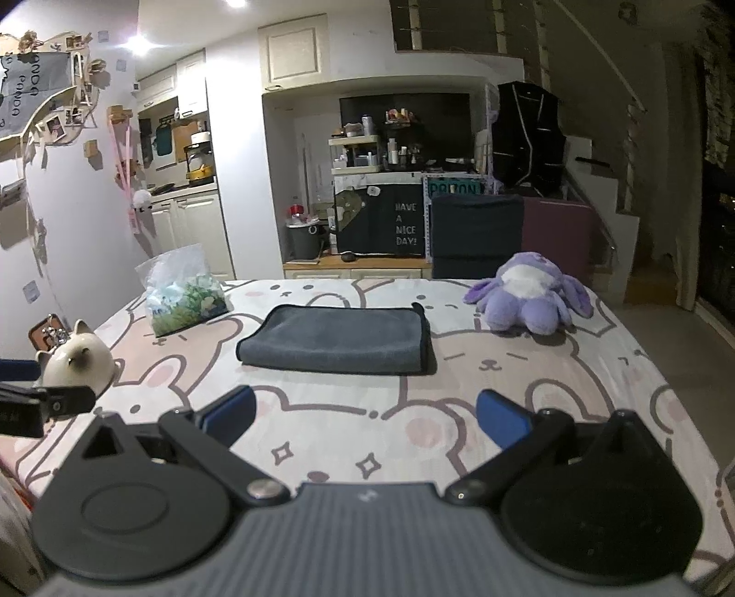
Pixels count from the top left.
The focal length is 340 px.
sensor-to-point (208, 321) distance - 66.7 centimeters
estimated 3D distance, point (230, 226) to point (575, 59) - 271.8 centimeters
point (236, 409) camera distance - 11.3 centimeters
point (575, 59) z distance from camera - 142.9 centimeters
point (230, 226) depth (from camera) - 235.1 centimeters
